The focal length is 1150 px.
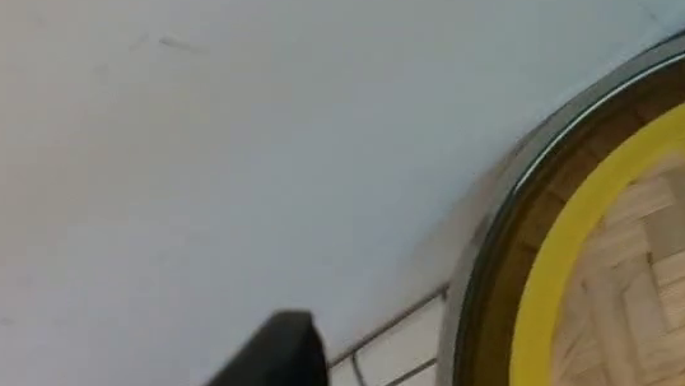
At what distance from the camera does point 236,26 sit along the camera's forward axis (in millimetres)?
283

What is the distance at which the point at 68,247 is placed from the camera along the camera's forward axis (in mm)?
313

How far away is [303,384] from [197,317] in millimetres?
280

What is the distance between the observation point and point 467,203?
0.416m

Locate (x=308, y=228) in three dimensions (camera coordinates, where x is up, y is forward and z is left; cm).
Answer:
(-1.1, 37.3, 1.0)

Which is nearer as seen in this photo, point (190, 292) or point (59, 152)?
point (59, 152)

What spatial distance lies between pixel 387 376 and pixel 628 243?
0.130m

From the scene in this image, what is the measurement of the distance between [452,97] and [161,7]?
11.5cm

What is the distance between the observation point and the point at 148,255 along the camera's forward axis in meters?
0.336

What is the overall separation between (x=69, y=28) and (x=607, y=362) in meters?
0.211

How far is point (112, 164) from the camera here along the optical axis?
29.9 centimetres

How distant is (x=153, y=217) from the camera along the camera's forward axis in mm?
323

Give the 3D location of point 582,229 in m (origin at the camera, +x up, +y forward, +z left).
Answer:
(-0.013, 0.385, -0.081)

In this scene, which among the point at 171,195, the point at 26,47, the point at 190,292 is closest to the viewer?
the point at 26,47

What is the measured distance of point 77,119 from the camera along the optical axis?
0.282 metres

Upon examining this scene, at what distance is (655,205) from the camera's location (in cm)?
38.2

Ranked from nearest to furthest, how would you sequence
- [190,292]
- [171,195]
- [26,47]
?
[26,47], [171,195], [190,292]

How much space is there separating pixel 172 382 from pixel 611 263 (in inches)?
6.13

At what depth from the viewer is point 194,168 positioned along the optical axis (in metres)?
0.318

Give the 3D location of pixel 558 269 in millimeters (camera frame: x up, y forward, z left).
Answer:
(-26, 384, -72)

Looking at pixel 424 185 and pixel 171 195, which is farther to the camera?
pixel 424 185

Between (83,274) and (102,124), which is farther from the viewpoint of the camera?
(83,274)

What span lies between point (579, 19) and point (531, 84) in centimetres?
2.9
